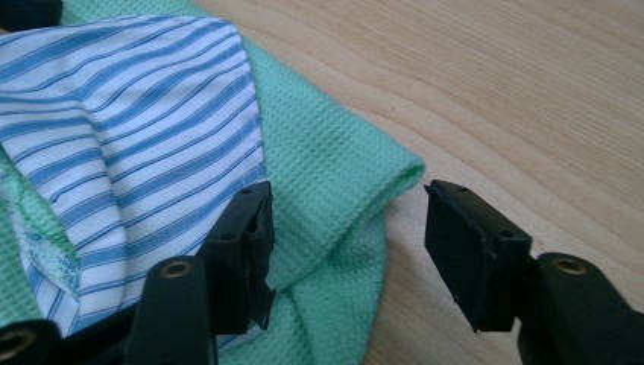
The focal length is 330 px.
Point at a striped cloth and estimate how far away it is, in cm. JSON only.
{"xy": [131, 133], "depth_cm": 11.0}
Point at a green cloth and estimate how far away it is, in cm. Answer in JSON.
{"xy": [340, 169], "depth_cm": 9.6}
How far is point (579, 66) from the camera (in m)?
0.15
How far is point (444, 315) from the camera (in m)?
0.11
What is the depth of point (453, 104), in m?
0.14
